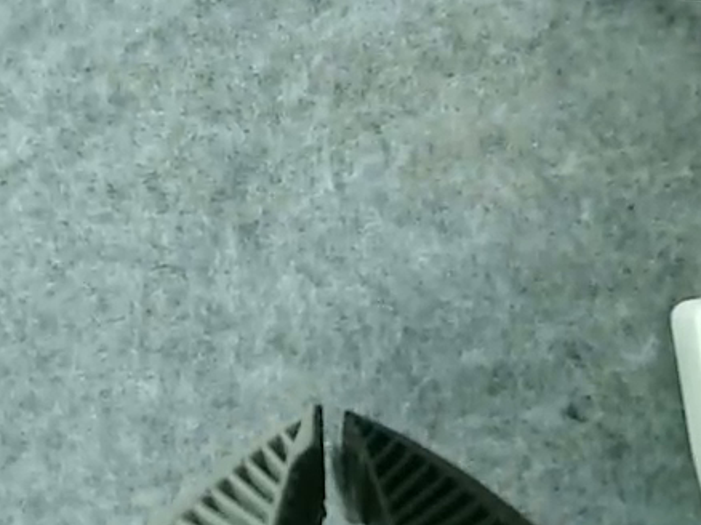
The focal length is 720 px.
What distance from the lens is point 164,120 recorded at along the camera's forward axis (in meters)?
0.180

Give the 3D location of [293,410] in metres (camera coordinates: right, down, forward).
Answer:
(-0.013, 0.034, 0.164)

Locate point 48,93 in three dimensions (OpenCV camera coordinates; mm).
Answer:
(-74, -41, 187)

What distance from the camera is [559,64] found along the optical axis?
16.6 cm

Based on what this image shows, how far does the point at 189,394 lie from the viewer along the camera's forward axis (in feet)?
0.554

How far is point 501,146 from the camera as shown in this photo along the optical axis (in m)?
0.165

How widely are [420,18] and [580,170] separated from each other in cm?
5.2

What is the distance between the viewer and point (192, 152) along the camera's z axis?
17.8 centimetres

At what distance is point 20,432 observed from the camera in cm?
17.5

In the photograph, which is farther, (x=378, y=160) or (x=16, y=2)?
(x=16, y=2)

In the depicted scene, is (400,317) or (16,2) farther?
(16,2)

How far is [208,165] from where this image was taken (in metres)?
0.176

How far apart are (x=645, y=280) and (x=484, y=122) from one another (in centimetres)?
5.1

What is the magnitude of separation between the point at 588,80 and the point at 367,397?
0.088 metres

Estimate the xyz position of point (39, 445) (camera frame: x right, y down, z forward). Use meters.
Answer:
(-0.073, 0.043, 0.174)

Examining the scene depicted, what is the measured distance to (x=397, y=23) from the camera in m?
0.175

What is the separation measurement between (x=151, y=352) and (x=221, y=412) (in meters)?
0.022

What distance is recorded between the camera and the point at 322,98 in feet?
0.573

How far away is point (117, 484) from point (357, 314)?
68 mm

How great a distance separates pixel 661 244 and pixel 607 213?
1.3 cm
